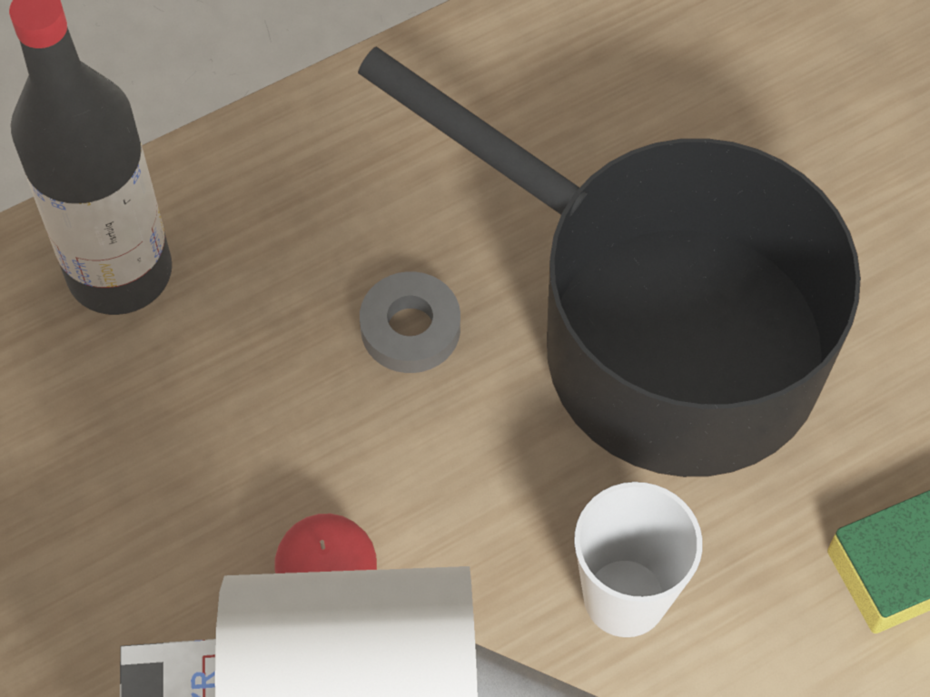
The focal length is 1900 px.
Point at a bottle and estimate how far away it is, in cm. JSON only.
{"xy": [86, 169], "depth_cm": 116.7}
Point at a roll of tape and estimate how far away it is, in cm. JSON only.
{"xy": [410, 347], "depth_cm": 130.1}
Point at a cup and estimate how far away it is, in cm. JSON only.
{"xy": [635, 555], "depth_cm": 123.9}
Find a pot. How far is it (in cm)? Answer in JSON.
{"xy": [677, 289], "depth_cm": 134.0}
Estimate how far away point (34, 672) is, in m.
1.22
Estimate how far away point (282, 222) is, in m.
1.37
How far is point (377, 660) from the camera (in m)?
0.66
